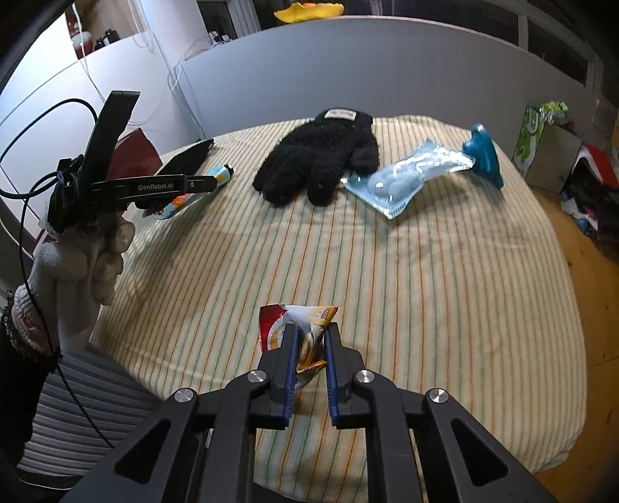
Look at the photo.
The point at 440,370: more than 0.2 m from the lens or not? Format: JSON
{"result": false}

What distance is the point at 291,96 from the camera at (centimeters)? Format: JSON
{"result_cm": 58.5}

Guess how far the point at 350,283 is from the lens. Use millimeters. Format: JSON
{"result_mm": 168}

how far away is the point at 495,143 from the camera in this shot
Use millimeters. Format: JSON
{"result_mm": 245}

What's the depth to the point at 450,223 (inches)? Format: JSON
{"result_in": 7.0}

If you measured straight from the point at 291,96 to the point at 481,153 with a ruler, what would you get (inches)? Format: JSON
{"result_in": 24.3}

